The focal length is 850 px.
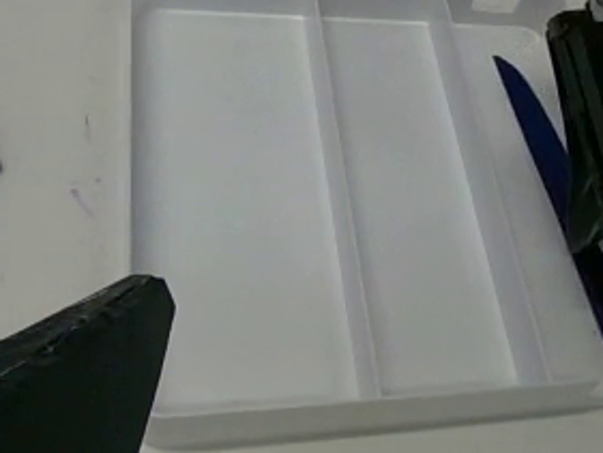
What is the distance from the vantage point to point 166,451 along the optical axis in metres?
0.367

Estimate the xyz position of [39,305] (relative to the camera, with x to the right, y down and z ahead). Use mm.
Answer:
(-115, 35, 396)

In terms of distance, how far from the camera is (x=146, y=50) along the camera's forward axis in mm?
483

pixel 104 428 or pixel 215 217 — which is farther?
pixel 215 217

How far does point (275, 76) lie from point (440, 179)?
111 mm

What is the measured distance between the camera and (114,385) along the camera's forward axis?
0.440 feet

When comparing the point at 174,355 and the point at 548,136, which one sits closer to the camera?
the point at 174,355

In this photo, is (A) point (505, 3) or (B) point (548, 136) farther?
(A) point (505, 3)

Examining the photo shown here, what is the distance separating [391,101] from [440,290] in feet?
0.408

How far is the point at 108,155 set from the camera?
0.445 meters

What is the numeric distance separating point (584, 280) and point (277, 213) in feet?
0.543

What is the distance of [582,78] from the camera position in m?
0.357

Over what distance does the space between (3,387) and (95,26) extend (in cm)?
42.0

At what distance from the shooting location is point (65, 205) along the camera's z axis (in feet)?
1.396

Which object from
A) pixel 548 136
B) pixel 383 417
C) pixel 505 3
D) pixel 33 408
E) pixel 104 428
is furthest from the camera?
pixel 505 3

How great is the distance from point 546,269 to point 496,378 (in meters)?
0.074

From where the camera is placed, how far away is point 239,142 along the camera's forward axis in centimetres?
45.8

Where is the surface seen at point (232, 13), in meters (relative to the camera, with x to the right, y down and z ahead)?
(-0.040, -0.126, 0.506)

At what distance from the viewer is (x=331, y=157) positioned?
0.458 m

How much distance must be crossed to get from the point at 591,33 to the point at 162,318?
26.5cm

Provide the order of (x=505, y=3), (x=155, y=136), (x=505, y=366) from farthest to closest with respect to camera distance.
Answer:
(x=505, y=3) → (x=155, y=136) → (x=505, y=366)

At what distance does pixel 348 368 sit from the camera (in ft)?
1.302

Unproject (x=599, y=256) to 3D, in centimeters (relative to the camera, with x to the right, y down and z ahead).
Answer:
(16.0, 1.6, 43.6)
